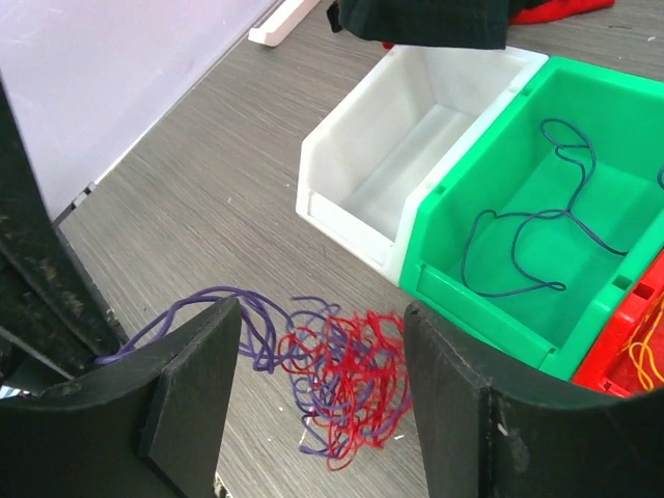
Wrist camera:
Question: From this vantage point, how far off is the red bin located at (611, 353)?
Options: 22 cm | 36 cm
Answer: 22 cm

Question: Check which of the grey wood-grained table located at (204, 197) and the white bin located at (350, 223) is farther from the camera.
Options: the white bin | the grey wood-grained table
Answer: the grey wood-grained table

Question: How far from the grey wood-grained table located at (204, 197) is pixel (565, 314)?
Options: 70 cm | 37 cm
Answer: 37 cm

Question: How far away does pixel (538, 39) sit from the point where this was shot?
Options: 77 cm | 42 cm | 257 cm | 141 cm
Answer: 42 cm

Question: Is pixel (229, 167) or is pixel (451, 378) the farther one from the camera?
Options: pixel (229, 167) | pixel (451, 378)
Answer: pixel (229, 167)

